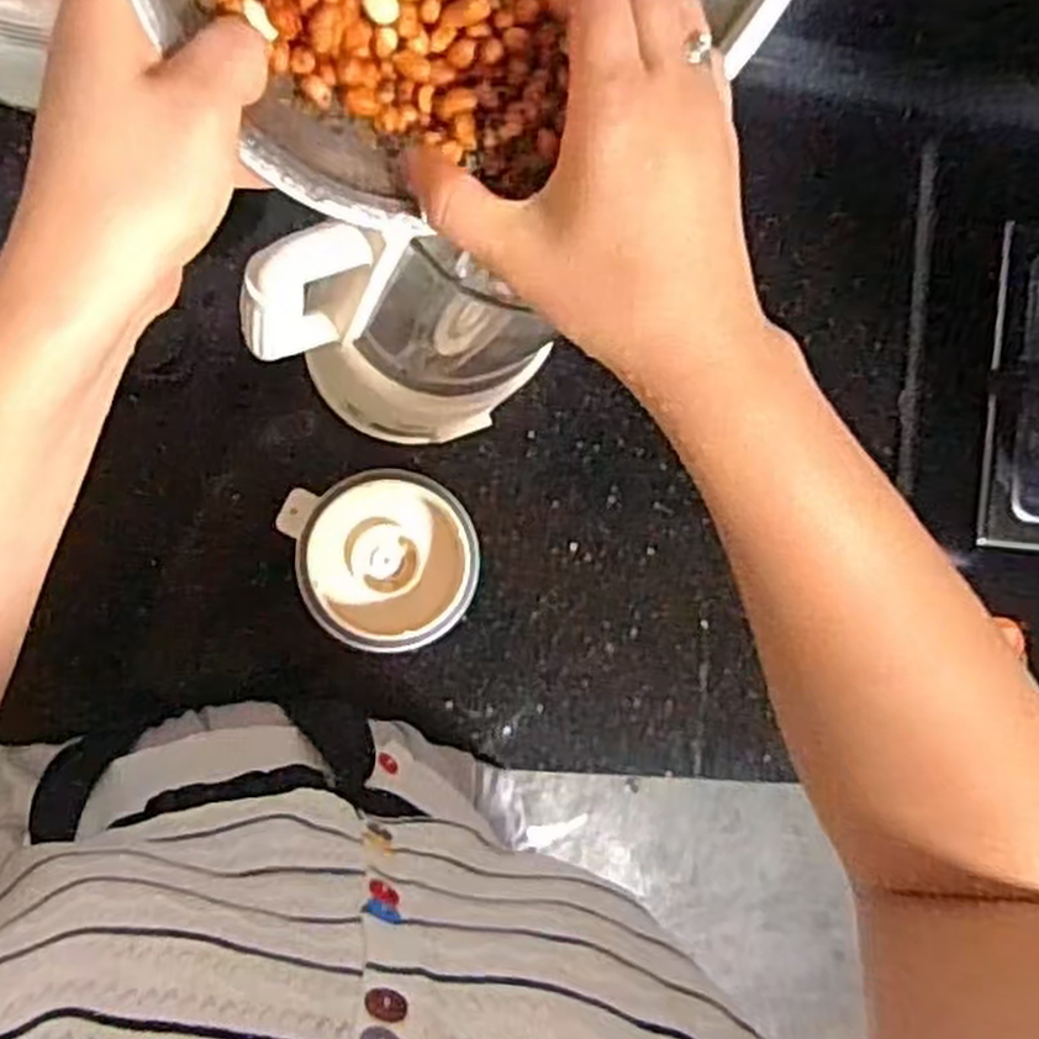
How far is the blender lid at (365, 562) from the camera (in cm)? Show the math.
Edge pixels: (278, 532), (477, 533)
Real size ≈ 13.3 cm
Apparent size = sqrt((477 - 278)^2 + (533 - 532)^2) = 199 px
Focal length ≈ 990 px
Distance from the camera = focal length * real size / apparent size = 990 * 13.3 / 199 = 66.2 cm
